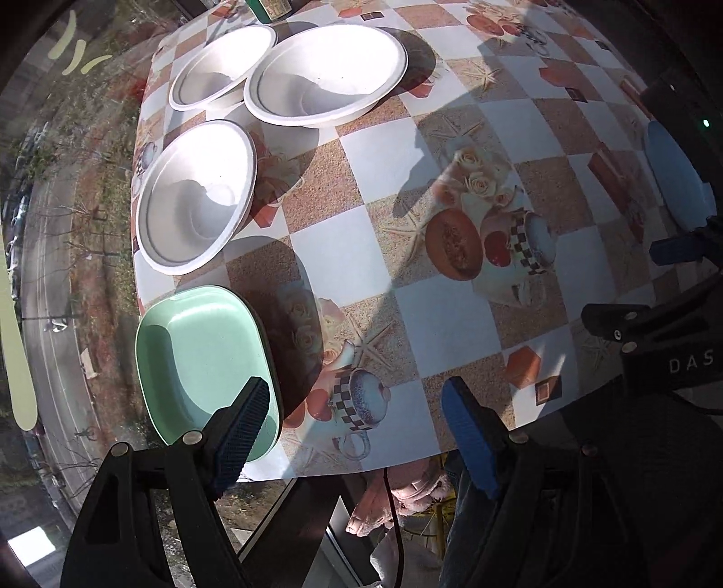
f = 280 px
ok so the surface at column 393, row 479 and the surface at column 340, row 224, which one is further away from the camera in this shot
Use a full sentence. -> Of the pair the surface at column 393, row 479 and the surface at column 340, row 224, the one farther out is the surface at column 393, row 479.
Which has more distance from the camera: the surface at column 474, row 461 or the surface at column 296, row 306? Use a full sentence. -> Of the surface at column 296, row 306 and the surface at column 474, row 461, the more distant from the viewpoint is the surface at column 296, row 306.
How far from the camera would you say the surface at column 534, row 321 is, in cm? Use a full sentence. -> In camera coordinates, the surface at column 534, row 321 has a depth of 16.9 cm.
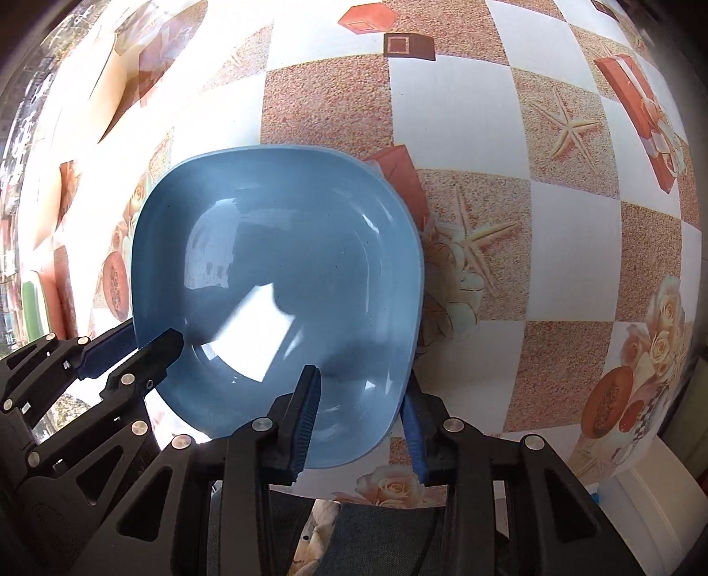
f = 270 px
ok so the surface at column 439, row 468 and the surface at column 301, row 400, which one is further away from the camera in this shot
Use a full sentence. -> Of the pair the surface at column 439, row 468 and the surface at column 301, row 400, the one farther out is the surface at column 301, row 400.
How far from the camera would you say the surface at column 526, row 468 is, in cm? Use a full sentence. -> In camera coordinates, the surface at column 526, row 468 has a depth of 5.0 cm.
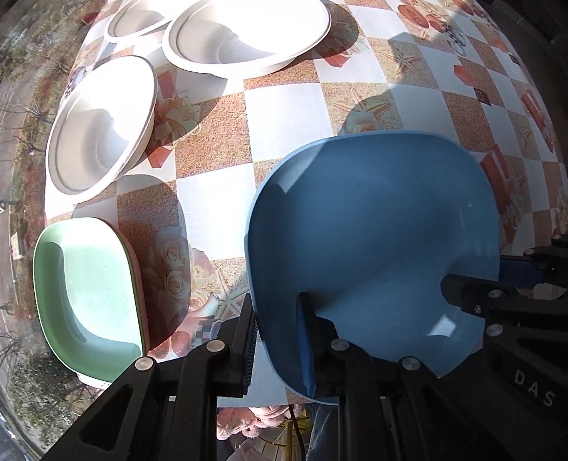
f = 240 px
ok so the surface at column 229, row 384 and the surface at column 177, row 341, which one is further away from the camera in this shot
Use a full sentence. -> Of the pair the surface at column 229, row 384 and the surface at column 177, row 341, the one farther out is the surface at column 177, row 341.
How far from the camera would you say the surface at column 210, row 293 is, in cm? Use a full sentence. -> In camera coordinates, the surface at column 210, row 293 has a depth of 17.7 cm.
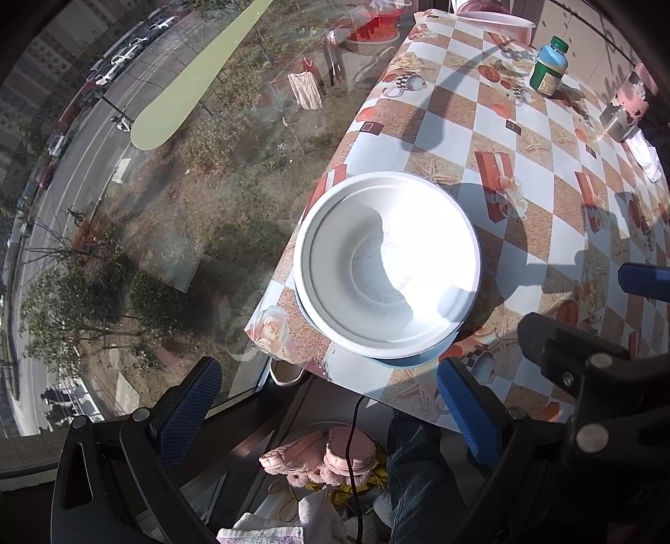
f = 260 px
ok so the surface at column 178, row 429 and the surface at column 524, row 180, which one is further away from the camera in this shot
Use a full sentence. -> Of the pair the surface at column 178, row 429 and the surface at column 524, row 180, the one farther out is the surface at column 524, row 180.
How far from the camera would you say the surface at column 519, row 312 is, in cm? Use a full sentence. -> In camera coordinates, the surface at column 519, row 312 has a depth of 20.5 cm.
